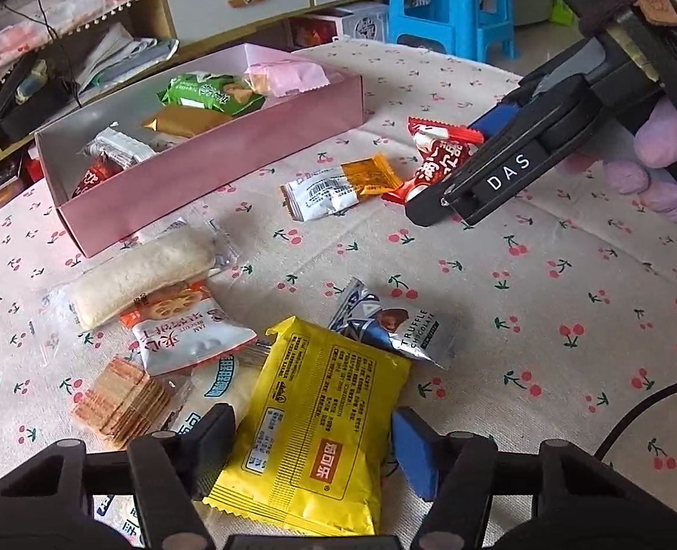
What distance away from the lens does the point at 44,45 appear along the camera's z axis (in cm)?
75.5

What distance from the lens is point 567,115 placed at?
0.502 ft

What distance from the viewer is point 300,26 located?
1426mm

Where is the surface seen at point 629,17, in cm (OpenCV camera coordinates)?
(11.0, -9.9, 11.5)

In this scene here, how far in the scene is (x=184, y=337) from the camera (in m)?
0.18

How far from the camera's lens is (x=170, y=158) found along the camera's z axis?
0.26 meters

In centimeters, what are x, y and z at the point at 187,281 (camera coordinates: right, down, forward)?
(-8.4, 0.3, 23.4)

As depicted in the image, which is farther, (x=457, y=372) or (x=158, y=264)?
(x=158, y=264)

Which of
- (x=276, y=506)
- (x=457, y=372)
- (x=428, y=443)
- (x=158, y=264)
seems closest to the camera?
(x=428, y=443)

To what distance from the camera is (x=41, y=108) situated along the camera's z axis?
809mm

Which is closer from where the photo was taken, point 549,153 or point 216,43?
point 549,153

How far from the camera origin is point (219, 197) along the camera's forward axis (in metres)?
0.30

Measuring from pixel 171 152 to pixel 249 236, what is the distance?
0.08m

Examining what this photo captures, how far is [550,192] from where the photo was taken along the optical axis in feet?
0.91

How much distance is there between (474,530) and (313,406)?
0.09 metres

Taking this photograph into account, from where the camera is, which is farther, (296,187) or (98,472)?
(296,187)

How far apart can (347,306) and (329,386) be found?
6.2 centimetres

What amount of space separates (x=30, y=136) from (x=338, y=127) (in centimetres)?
91.6

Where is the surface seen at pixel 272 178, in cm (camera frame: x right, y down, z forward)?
(-4.7, -7.0, 30.8)

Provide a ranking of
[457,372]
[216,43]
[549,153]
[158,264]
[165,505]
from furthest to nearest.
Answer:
[216,43] → [158,264] → [457,372] → [549,153] → [165,505]

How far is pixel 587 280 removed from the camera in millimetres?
218

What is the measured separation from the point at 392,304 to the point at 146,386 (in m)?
0.11

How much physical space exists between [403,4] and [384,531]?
59.71 inches
